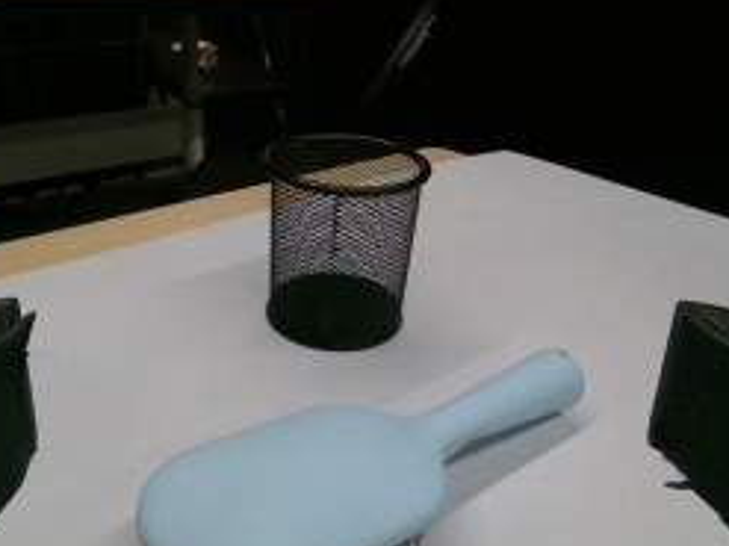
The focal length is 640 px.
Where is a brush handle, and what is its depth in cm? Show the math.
Position in the image: (532, 388)
Edges: (487, 378), (511, 425)
Span in the image = sqrt((511 - 487)^2 + (425 - 378)^2) = 53 px
True span ≈ 2.4 cm
Distance = focal length * true span / span in the image = 640 * 2.4 / 53 = 29.0 cm
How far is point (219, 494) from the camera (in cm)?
21.8
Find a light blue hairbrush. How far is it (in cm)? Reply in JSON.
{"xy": [299, 503], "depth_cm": 22.0}
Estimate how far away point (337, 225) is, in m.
0.322
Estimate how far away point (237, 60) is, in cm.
224.3
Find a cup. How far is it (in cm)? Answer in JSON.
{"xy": [317, 296], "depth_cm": 34.9}
